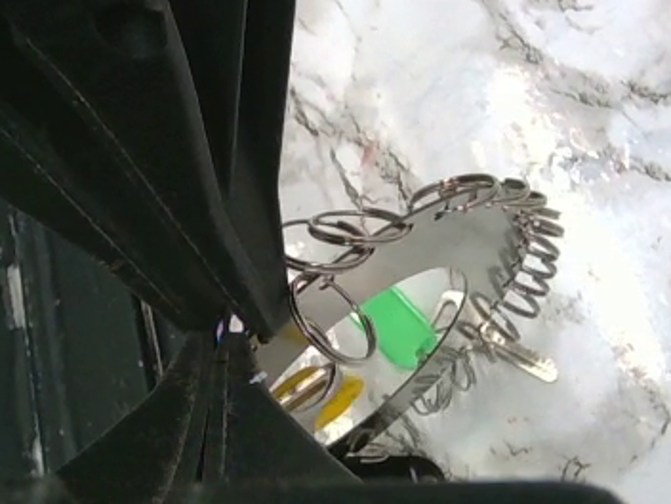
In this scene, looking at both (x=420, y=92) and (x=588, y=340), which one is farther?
(x=420, y=92)

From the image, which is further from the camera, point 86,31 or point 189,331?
point 189,331

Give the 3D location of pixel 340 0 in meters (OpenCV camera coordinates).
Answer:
(0.002, -0.124, 0.371)

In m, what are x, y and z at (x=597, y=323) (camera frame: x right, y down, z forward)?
(0.097, 0.027, 0.293)

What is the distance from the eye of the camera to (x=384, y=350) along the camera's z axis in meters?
0.31

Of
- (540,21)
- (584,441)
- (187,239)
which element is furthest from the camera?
(540,21)

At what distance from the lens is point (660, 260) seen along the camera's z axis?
0.29 meters

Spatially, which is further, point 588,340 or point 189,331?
point 588,340

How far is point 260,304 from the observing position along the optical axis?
0.468 ft

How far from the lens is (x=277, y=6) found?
0.462 feet

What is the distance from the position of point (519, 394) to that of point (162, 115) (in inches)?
8.85

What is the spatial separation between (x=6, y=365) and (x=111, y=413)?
0.225 feet

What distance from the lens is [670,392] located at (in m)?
0.28

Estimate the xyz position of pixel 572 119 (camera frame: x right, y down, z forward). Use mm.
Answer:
(97, -54, 319)

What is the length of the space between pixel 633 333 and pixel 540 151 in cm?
8.2

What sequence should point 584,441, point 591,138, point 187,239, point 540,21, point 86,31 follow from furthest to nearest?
1. point 540,21
2. point 591,138
3. point 584,441
4. point 187,239
5. point 86,31

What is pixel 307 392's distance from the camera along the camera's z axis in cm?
18.5

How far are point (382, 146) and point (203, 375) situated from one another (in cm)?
23.8

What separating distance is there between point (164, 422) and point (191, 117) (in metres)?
0.04

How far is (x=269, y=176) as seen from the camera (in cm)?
14.8

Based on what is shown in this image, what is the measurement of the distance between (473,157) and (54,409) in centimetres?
22.7

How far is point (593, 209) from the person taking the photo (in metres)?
0.31

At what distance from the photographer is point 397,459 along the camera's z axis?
29.5 centimetres
